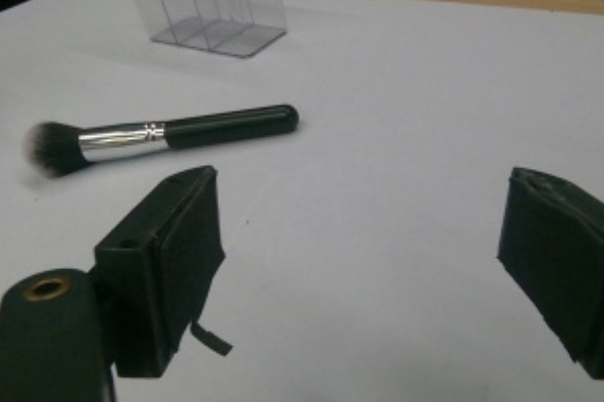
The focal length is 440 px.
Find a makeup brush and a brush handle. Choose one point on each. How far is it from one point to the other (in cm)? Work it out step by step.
Makeup brush: at (63, 148), depth ≈ 25.6 cm
Brush handle: at (269, 120), depth ≈ 26.2 cm
Offset in the image plane ≈ 12.1 cm
Depth offset = 26.2 − 25.6 = 0.6 cm
Total distance = √(offset in the image plane² + depth offset²) = √(12.1² + 0.6²) = 12.1 cm
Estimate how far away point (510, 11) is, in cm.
36.7
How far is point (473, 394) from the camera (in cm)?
14.5
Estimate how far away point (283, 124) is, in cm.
26.3
